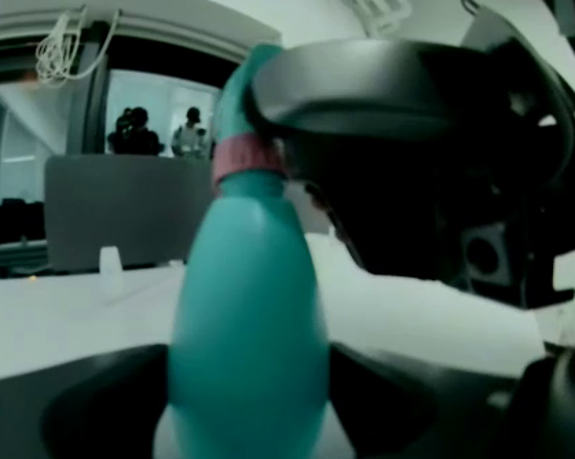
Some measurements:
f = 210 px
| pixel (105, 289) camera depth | 25.3 centimetres |
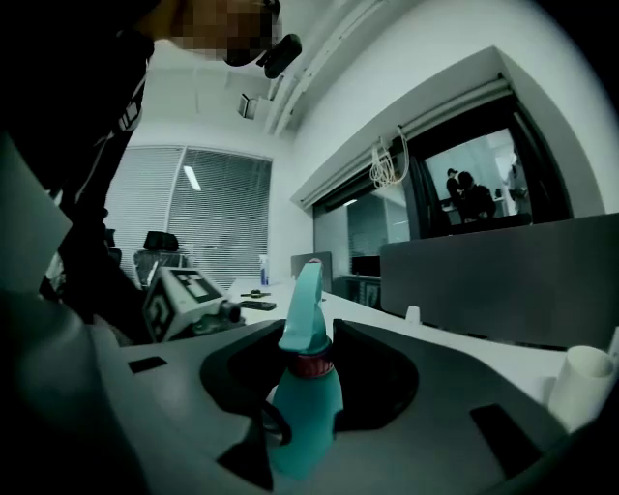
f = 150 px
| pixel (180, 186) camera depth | 126.3 centimetres |
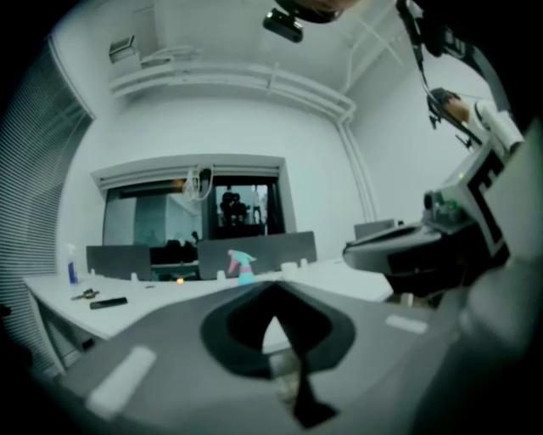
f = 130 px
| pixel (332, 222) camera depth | 124.3 centimetres |
